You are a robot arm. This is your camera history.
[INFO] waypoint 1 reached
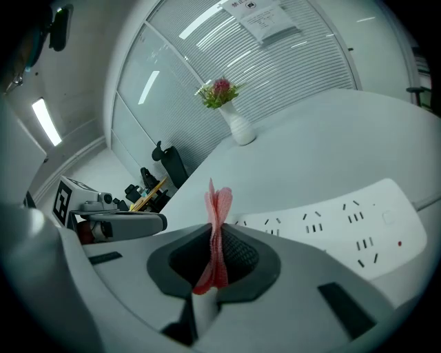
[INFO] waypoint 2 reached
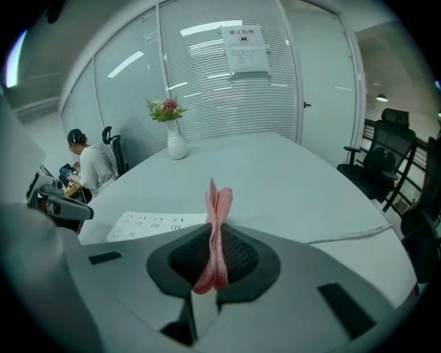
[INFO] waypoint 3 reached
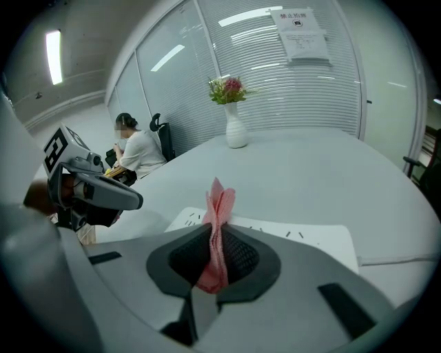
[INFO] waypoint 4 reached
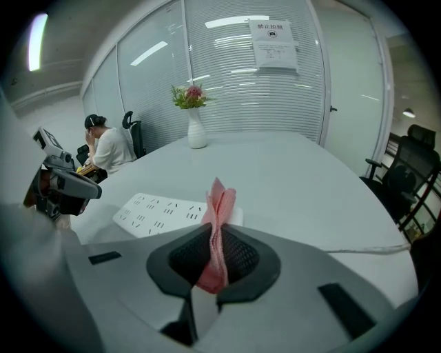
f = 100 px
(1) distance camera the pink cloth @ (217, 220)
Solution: 9.9 centimetres.
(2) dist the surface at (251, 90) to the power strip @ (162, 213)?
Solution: 94.3 centimetres.
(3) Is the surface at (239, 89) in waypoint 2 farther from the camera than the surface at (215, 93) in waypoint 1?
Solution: Yes.
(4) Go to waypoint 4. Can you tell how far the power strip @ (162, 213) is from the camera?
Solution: 14.9 centimetres.
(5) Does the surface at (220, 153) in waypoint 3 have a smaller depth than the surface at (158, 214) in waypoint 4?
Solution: No.
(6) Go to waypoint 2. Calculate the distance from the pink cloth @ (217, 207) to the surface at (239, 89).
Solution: 93.9 centimetres.
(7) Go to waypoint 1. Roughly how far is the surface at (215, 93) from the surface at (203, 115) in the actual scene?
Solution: 61.0 centimetres.
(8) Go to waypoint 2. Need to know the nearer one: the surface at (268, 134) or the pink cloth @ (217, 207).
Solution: The pink cloth @ (217, 207).
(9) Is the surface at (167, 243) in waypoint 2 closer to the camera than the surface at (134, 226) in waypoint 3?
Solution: Yes.
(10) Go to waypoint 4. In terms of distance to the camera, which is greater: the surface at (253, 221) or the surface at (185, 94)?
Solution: The surface at (185, 94).
